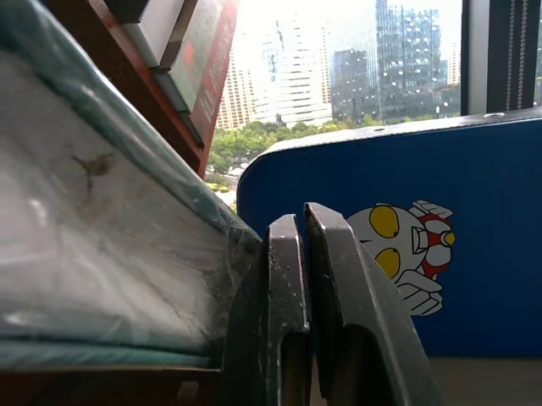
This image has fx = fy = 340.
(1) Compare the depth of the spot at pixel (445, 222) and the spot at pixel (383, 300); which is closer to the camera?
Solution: The spot at pixel (383, 300).
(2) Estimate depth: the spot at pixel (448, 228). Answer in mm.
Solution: 236 millimeters.
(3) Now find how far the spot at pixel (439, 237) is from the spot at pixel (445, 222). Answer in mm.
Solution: 12 millimeters.
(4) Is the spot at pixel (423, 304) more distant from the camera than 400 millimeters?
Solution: No.
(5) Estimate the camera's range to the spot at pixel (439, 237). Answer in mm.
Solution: 238 millimeters.
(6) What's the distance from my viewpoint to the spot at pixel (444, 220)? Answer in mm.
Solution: 235 millimeters.
